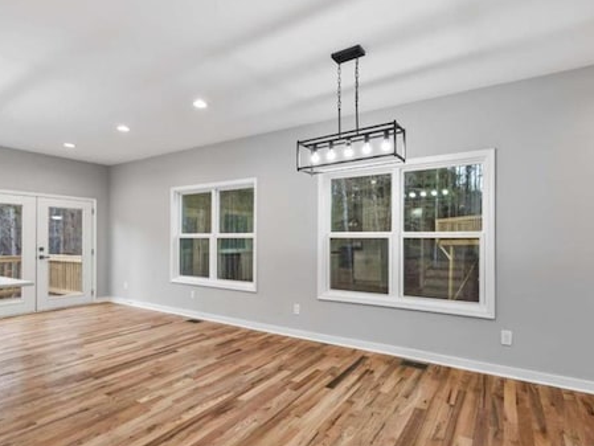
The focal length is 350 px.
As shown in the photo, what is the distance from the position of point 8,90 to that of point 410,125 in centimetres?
408

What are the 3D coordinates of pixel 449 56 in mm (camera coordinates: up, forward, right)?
(1333, 2778, 1227)

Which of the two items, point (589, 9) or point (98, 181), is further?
point (98, 181)

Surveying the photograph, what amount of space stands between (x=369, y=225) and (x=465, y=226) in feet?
3.43

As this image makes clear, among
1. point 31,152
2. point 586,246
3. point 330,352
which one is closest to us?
point 586,246

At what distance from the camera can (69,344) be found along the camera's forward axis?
4.08 m

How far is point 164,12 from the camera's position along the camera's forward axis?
7.61 feet

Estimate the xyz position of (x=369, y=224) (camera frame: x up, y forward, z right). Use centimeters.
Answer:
(-2, 405, 87)

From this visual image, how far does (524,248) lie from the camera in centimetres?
307

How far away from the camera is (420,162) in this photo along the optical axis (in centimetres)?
361

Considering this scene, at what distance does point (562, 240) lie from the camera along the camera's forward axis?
9.56ft

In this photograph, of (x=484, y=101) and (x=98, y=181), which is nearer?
(x=484, y=101)

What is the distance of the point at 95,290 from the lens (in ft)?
21.9

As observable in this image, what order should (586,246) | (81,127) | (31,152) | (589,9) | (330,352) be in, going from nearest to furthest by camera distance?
(589,9)
(586,246)
(330,352)
(81,127)
(31,152)

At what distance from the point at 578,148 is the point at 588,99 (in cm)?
41

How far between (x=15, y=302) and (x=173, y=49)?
5.26 metres

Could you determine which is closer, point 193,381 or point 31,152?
point 193,381

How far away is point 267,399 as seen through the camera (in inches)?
106

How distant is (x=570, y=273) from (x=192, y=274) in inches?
199

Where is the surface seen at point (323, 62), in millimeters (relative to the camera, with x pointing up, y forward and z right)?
(1322, 2908, 225)

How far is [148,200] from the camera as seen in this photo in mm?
6286

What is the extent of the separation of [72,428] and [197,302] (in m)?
3.18

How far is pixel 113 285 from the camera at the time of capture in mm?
6857
